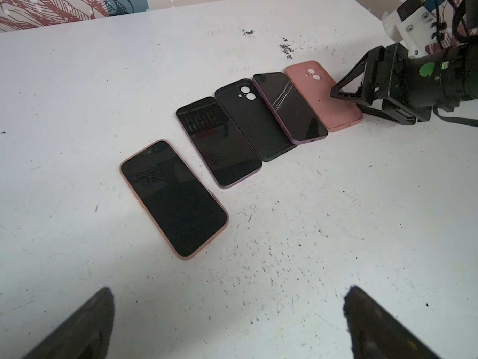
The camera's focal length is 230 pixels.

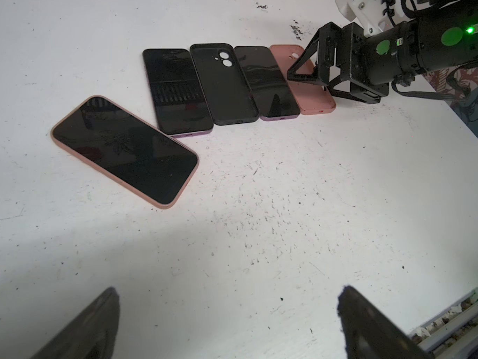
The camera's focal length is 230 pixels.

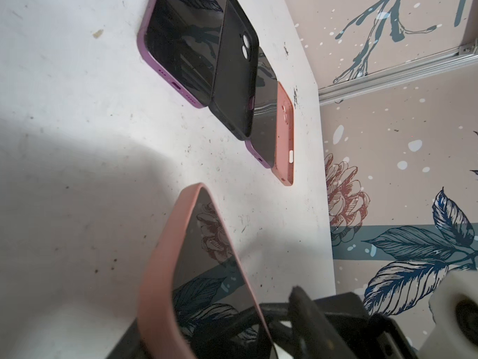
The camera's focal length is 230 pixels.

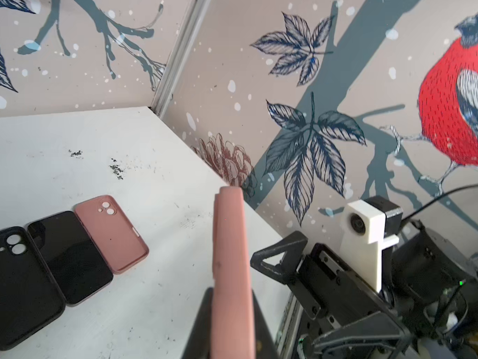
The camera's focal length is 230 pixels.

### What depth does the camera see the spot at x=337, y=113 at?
61.4 centimetres.

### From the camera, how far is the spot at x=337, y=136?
63.2 centimetres.

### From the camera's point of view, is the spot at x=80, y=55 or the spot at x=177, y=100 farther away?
The spot at x=177, y=100.

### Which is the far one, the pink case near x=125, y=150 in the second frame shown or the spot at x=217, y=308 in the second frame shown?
The pink case near x=125, y=150 in the second frame shown.

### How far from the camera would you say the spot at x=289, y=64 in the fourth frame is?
62.9 centimetres.

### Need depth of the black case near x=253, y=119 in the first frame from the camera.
37.1 centimetres.

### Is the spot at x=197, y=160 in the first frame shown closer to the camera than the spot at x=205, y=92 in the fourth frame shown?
Yep.

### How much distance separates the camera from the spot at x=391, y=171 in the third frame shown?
68.4 centimetres.

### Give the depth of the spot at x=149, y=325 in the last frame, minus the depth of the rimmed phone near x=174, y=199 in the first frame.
9.2 centimetres.

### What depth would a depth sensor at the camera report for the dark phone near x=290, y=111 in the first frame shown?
38.5 centimetres.

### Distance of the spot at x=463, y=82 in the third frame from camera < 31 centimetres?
Nope.

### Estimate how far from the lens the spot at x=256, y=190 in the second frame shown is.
28.9 centimetres.

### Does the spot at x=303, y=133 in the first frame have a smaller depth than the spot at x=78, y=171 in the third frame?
Nope.

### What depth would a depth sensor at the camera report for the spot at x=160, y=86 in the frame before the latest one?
15.8 centimetres.

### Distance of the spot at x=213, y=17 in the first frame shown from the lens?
50.7 centimetres.

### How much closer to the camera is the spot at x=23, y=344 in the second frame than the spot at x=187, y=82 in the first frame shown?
22.9 centimetres.

